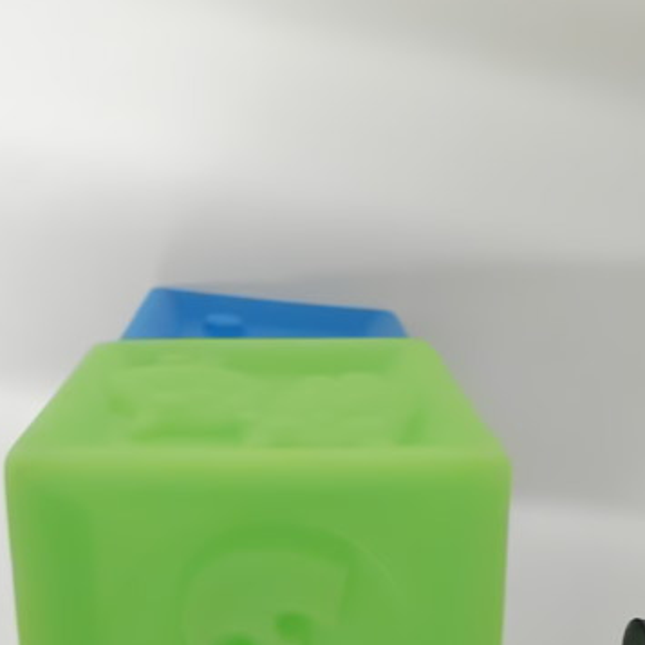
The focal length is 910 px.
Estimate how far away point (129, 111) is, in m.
0.186
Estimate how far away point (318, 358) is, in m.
0.140
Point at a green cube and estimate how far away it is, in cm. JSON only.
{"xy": [259, 524], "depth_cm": 10.1}
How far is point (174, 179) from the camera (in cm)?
19.0
